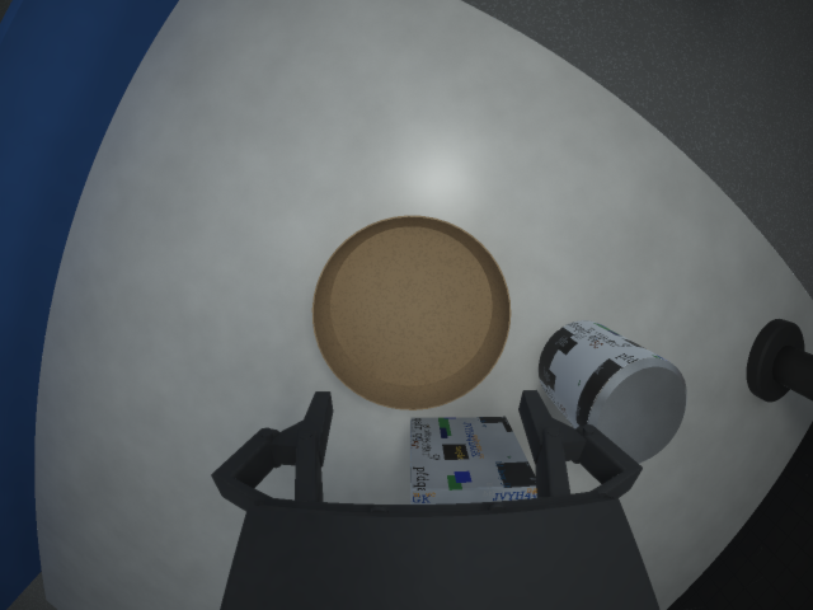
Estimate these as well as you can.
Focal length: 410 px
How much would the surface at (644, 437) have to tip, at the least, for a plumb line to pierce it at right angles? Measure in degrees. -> 0
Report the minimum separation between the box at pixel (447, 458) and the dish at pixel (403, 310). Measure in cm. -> 2.2
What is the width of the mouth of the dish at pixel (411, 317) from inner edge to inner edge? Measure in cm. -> 13.6
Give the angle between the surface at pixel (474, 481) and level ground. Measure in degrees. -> 90
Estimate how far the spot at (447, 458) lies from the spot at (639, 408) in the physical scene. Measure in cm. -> 13.0
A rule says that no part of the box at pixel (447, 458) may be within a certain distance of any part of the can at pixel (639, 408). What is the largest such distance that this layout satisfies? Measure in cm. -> 3.9
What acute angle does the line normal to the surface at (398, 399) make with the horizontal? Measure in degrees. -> 8
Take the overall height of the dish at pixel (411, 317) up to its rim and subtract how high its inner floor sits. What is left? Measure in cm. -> 3.0
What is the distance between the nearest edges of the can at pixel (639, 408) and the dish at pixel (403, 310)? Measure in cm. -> 4.0
